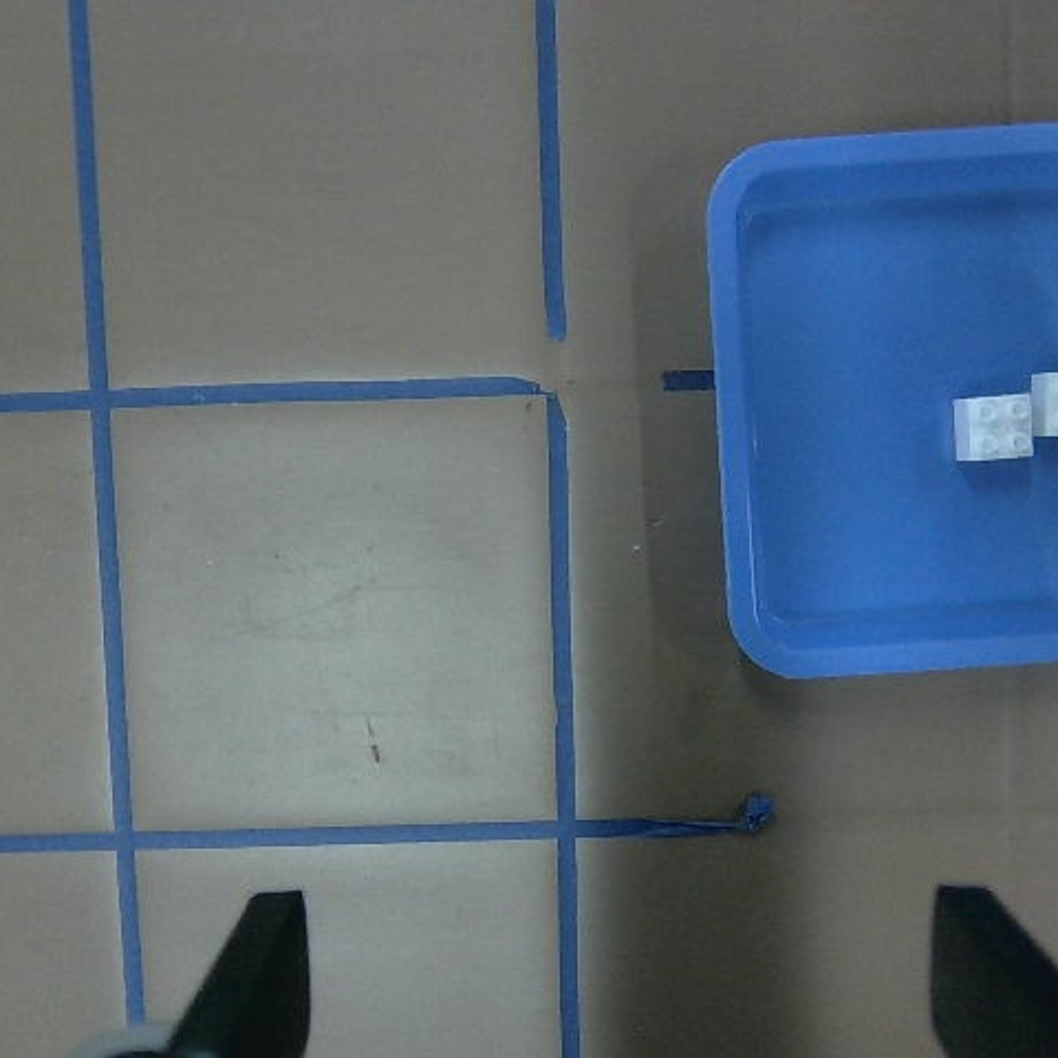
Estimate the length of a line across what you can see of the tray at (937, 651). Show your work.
True size ≈ 26.4 cm
Opposite edges: (970, 128), (999, 662)
Size in the image = √((999 - 970)² + (662 - 128)²) = 535 px
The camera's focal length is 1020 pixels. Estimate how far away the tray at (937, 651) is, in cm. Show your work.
Depth = focal length · true size / size in the image = 1020 · 26.4 / 535 = 50.3 cm
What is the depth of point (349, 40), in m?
0.52
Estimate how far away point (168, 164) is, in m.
0.53
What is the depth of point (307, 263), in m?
0.53
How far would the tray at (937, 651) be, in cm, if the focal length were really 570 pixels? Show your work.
Depth = focal length · true size / size in the image = 570 · 26.4 / 535 = 28.1 cm
